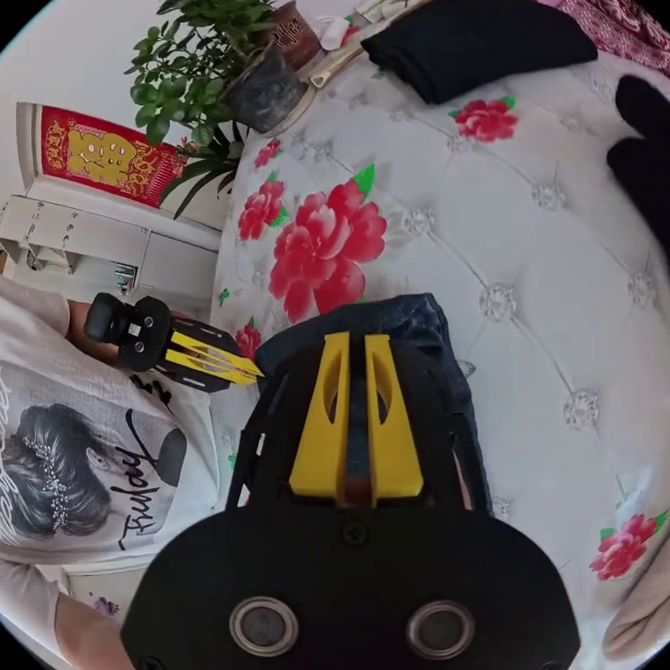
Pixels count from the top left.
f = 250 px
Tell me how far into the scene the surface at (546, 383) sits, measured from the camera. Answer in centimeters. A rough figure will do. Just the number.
15
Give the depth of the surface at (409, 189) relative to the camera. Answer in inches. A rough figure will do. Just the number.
9
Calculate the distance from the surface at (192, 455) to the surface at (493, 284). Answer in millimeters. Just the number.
483
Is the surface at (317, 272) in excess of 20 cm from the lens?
yes
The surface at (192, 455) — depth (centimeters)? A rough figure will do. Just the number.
35
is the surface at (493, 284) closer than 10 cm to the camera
no
